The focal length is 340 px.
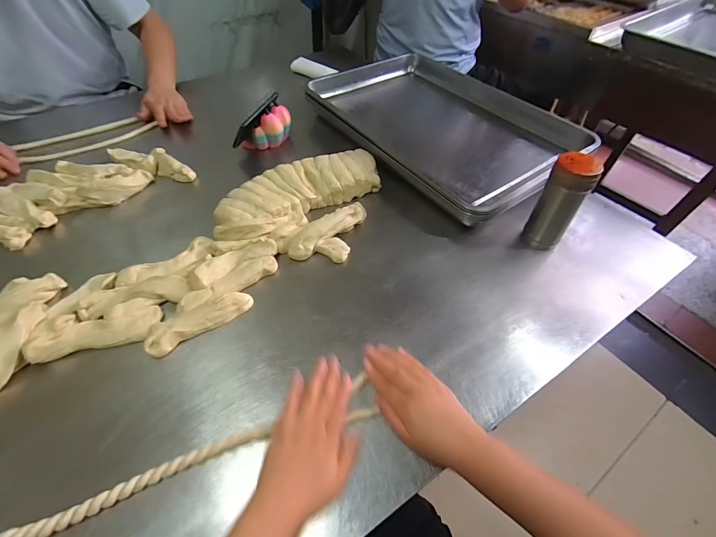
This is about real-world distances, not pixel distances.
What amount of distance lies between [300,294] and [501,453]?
1.068ft

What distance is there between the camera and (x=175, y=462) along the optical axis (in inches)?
14.23

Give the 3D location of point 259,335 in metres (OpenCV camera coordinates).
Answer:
(-0.135, 0.091, 0.464)

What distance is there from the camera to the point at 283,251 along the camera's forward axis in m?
0.568

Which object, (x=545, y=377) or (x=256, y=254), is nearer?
(x=545, y=377)

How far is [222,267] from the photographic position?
52.4 cm

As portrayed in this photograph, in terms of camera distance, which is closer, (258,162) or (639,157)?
(258,162)

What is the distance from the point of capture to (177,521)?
0.339 meters

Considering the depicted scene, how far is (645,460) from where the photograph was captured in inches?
42.18

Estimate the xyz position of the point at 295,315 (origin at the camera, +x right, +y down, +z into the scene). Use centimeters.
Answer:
(-9.1, 6.8, 49.1)

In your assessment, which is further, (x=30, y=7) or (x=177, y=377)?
(x=30, y=7)

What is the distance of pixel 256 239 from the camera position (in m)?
0.551

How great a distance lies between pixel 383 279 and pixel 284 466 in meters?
0.291

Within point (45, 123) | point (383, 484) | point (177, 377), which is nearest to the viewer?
point (383, 484)

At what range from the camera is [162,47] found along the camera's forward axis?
0.926 m

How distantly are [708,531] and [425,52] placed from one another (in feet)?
5.492

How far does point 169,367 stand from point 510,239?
572 mm

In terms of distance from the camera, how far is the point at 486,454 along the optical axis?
0.348m

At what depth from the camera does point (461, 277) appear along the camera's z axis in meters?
0.551

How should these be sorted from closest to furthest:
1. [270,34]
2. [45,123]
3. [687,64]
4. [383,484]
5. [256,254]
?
[383,484], [256,254], [687,64], [45,123], [270,34]

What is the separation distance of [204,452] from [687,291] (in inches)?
71.95

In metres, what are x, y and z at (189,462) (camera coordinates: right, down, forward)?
(-0.182, 0.209, 0.365)

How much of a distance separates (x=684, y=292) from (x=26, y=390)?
1990 mm
